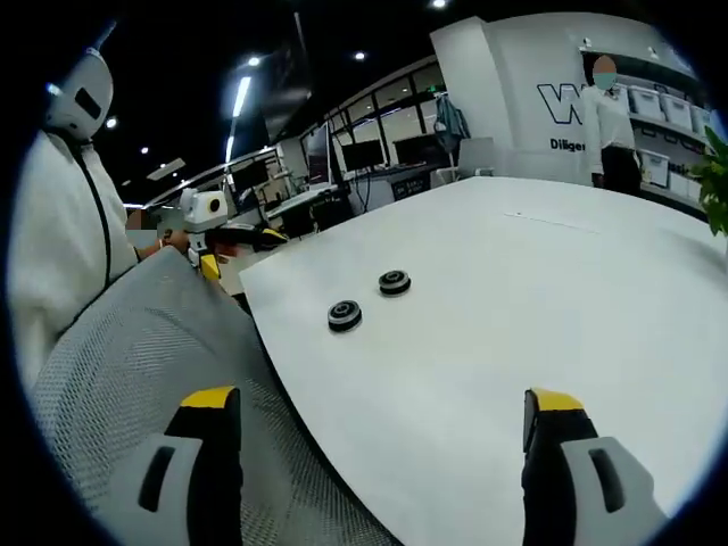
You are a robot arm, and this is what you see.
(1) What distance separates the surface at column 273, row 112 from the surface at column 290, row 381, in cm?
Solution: I get 106 cm.
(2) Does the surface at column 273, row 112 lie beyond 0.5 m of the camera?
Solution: yes
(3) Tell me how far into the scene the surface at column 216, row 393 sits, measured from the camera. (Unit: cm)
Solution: Roughly 8 cm.
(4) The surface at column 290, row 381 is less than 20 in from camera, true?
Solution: yes
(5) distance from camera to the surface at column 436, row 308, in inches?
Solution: It's roughly 11 in from the lens.
